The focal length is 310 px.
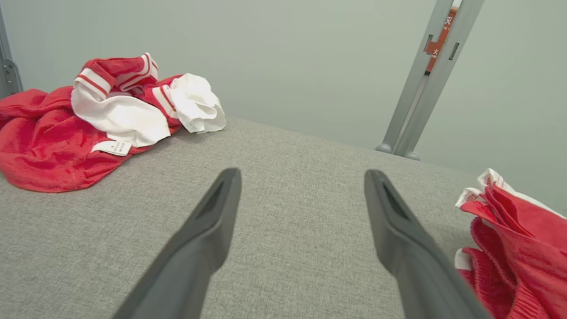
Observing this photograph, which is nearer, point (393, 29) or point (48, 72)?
point (393, 29)

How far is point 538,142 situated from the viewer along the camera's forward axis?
2.199 ft

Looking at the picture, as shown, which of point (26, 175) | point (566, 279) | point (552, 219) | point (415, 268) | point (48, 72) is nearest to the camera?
point (415, 268)

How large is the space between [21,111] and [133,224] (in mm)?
213

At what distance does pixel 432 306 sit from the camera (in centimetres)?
6.1

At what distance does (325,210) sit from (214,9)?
0.54 meters

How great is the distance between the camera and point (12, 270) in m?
0.20

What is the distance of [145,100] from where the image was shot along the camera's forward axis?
36.5 centimetres

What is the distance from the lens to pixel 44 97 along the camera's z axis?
1.218ft

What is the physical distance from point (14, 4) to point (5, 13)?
3.9 centimetres

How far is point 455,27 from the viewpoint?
1.937ft

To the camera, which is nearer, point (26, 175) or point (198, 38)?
point (26, 175)

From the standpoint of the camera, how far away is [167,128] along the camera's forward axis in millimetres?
344

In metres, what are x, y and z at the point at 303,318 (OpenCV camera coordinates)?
(0.013, 0.106, 0.201)

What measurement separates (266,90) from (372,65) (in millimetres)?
243

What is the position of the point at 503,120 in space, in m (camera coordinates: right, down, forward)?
(0.487, -0.087, 0.660)

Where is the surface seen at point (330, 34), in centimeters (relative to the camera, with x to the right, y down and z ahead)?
(9.8, -26.0, 63.9)

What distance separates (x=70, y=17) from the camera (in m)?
0.70

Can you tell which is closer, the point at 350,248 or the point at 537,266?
the point at 537,266

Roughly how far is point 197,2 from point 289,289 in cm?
63.0

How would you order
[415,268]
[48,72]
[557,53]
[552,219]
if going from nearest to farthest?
[415,268]
[552,219]
[557,53]
[48,72]

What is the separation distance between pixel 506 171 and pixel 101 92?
0.83 m

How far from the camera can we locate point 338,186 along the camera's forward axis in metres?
0.33
